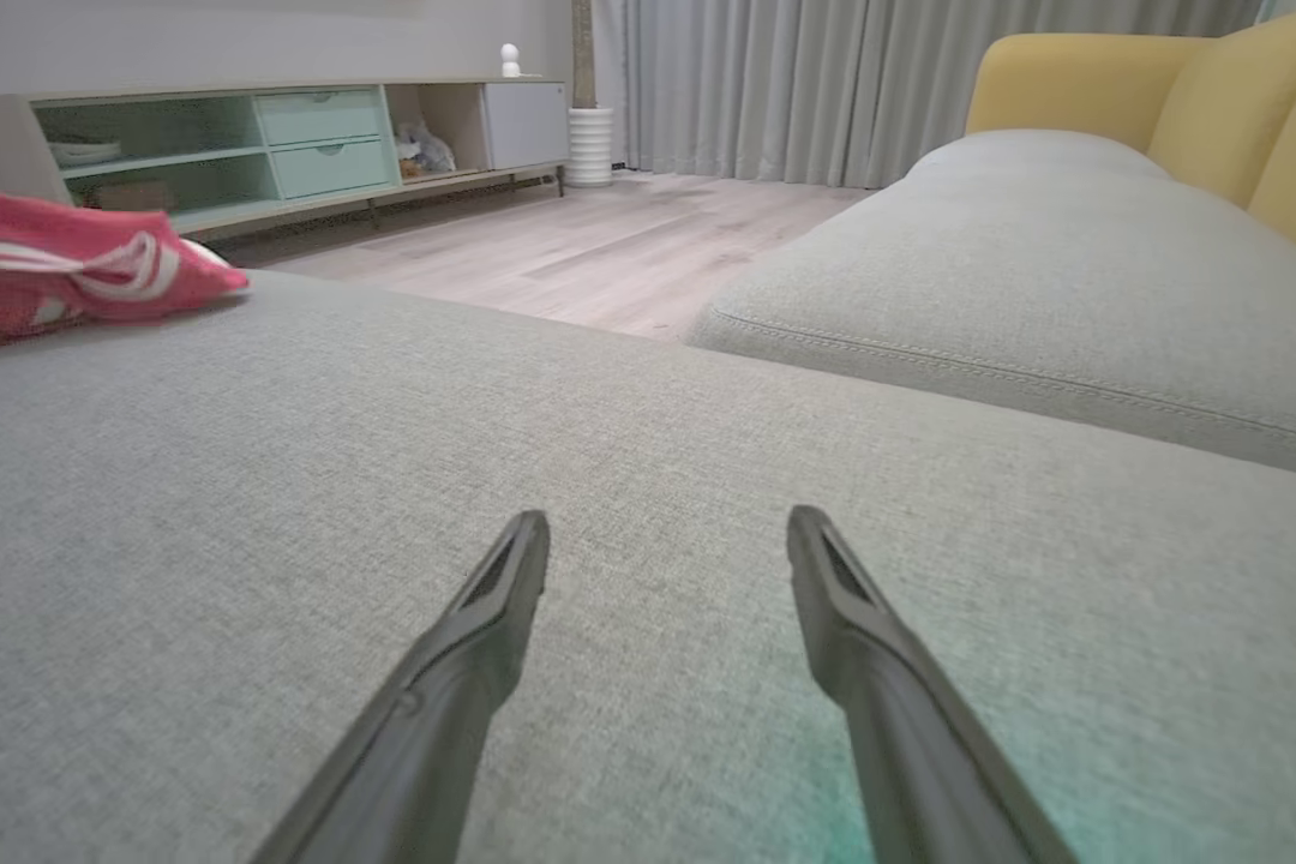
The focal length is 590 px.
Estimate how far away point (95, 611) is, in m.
0.126
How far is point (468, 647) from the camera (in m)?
0.082
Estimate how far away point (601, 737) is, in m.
0.102
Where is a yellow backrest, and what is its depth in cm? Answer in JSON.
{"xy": [1237, 88], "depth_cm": 117.4}
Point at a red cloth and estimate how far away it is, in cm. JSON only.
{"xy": [21, 265], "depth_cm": 27.1}
